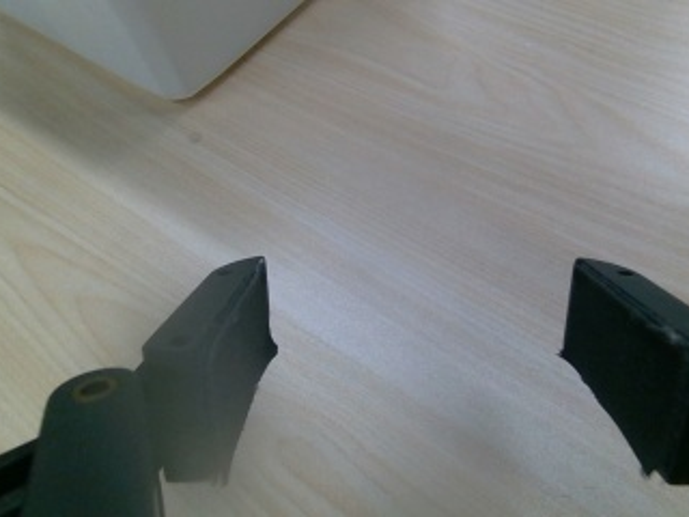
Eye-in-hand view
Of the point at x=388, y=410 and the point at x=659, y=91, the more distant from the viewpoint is the point at x=659, y=91.
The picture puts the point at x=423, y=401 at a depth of 15.0 cm.
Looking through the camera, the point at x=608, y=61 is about 20.9 cm away.
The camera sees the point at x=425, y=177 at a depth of 19.0 cm.
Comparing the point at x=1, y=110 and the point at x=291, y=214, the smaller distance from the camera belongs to the point at x=291, y=214.
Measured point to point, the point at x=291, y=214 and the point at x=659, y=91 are 17.1 cm apart.
